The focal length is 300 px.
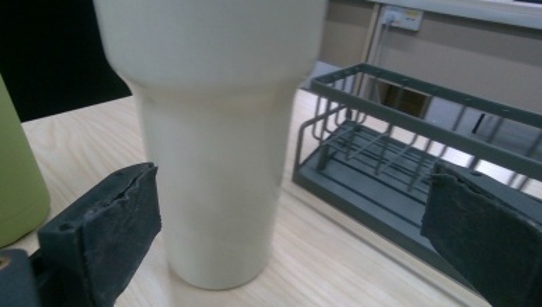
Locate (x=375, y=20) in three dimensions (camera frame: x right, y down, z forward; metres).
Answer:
(0.508, -0.648, 1.478)

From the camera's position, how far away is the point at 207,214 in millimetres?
158

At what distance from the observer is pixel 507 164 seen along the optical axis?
176 millimetres

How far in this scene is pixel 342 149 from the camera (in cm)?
30.0

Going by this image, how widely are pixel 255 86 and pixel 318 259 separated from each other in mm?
156

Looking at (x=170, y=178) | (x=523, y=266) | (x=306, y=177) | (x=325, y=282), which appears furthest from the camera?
(x=306, y=177)

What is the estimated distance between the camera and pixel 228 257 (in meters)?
0.182

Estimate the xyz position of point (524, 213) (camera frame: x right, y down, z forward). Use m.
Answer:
(0.054, 0.013, 0.065)

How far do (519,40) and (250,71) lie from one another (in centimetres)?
145.6

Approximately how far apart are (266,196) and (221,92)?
0.073 meters

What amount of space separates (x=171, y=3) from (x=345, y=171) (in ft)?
0.739

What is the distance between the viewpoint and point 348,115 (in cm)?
32.3

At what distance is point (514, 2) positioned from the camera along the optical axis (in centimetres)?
121.8

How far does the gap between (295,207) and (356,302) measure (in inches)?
3.65

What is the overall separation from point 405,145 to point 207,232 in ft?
0.740

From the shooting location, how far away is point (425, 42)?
137.3 cm

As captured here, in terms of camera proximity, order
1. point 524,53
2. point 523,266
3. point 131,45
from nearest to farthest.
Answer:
point 523,266
point 131,45
point 524,53

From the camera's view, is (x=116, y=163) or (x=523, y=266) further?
(x=116, y=163)

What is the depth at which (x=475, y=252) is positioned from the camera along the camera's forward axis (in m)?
0.076

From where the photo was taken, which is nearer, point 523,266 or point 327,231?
point 523,266

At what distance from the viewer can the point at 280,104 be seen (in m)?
0.136

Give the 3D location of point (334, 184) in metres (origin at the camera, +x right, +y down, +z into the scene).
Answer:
(0.058, 0.028, 0.279)

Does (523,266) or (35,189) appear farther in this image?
(35,189)
